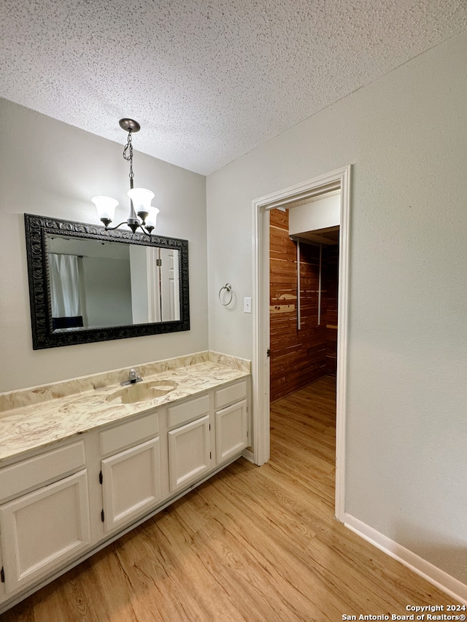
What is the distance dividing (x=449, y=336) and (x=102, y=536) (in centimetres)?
202

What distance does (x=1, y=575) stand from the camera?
1.09 metres

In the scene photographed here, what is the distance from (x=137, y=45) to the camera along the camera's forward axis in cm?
112

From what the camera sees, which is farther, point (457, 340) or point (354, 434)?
point (354, 434)

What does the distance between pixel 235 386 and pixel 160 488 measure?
0.81 m

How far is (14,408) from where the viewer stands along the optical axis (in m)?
1.48

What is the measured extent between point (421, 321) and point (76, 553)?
2.07 meters

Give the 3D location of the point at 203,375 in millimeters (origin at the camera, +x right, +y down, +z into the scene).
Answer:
(-242, 519, 2045)

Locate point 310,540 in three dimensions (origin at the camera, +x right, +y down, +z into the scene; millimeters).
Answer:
(445, 1328, 1479)

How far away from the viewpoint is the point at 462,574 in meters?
1.18

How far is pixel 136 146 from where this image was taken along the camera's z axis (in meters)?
1.89

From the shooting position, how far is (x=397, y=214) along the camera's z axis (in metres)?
1.30

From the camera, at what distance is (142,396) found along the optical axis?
1.91m

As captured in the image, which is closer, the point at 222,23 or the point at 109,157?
the point at 222,23

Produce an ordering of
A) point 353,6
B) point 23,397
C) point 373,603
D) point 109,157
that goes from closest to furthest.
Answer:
point 353,6 → point 373,603 → point 23,397 → point 109,157

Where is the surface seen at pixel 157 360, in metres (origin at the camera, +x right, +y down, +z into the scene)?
(-0.62, 0.41, 2.11)

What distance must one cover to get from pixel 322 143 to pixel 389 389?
58.5 inches

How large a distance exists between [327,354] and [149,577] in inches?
144

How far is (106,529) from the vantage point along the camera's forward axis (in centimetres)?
138

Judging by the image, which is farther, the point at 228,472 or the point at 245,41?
the point at 228,472

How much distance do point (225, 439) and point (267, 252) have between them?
1494 mm

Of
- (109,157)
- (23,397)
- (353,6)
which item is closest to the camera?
(353,6)

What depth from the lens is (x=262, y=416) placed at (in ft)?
6.95
